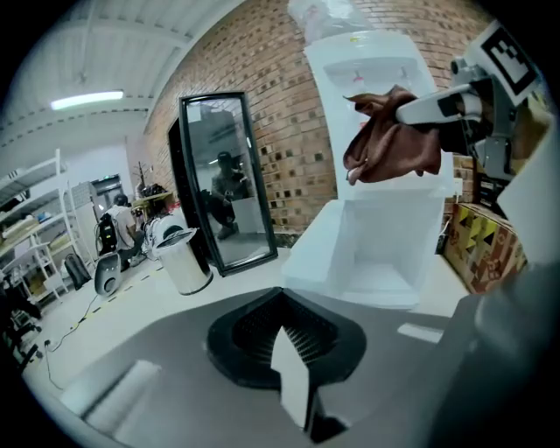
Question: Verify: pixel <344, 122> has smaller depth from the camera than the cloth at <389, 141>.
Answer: no

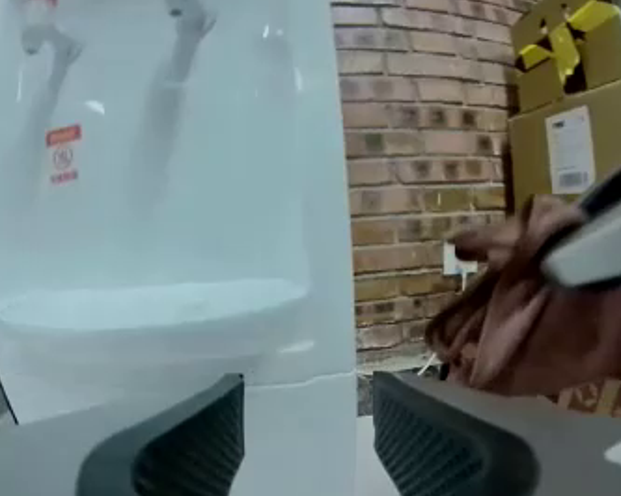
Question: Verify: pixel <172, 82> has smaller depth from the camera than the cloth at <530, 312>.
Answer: no

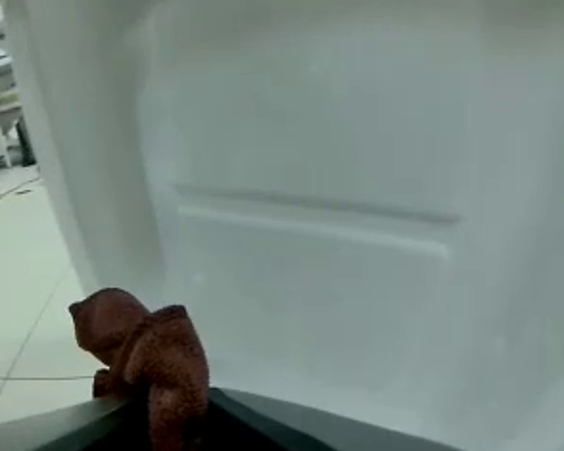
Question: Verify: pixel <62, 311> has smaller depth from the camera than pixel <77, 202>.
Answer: no

